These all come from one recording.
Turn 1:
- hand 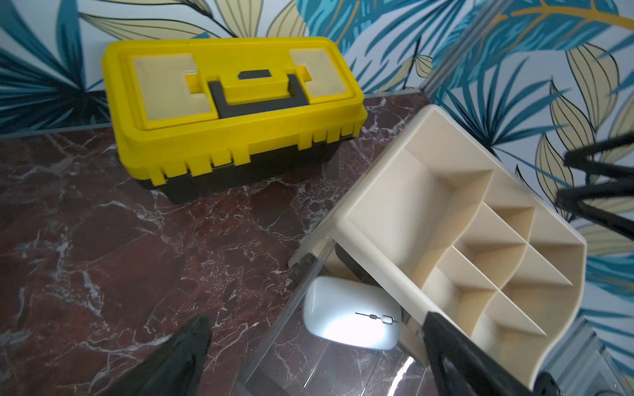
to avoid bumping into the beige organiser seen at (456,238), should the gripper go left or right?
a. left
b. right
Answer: a
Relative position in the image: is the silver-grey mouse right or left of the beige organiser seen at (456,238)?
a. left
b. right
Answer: a
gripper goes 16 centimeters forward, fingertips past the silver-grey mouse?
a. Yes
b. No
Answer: a
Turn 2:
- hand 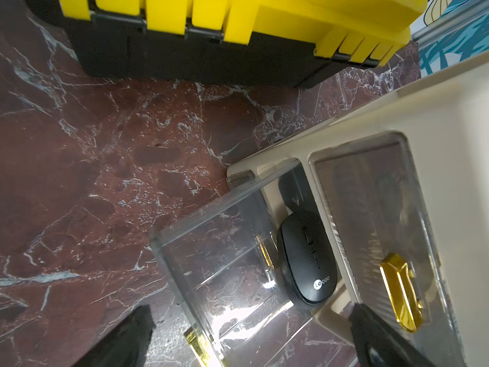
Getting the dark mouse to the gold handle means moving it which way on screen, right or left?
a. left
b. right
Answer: b
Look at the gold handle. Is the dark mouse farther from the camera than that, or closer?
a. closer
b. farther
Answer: b
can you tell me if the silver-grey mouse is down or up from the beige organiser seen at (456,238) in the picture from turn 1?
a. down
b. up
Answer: a
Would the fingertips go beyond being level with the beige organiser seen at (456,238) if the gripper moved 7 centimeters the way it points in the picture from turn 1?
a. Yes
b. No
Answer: b
